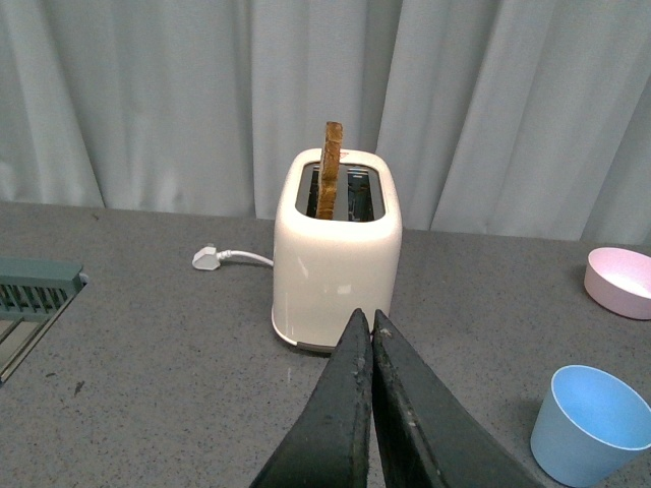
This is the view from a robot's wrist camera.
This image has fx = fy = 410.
**Question:** How do the point at x=434, y=27 and the point at x=261, y=239 compare, which is closer to the camera?
A. the point at x=261, y=239
B. the point at x=434, y=27
**Answer:** B.

**Question:** Depth reading at the point at x=398, y=88?
A. 22.6 inches
B. 39.8 inches
**Answer:** A.

**Question:** What's the z-distance of the point at x=391, y=370 from the camera?
A. 3.0 inches
B. 2.1 inches
**Answer:** A.

